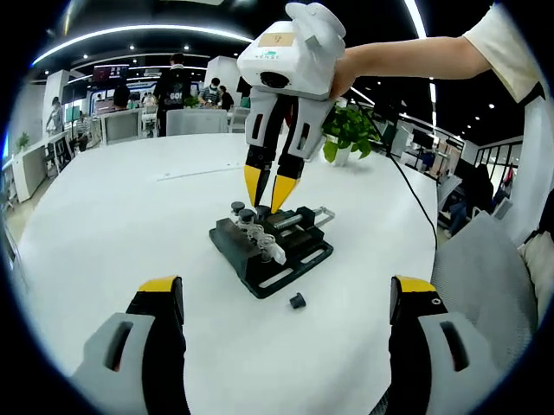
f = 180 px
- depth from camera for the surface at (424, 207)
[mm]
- about 578 millimeters
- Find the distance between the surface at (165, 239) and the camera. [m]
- about 0.236 meters
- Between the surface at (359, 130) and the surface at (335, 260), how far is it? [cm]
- about 63.4 centimeters
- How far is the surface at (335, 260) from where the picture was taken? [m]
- about 0.271 meters
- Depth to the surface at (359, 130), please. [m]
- about 0.702 meters
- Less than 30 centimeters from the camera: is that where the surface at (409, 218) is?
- no
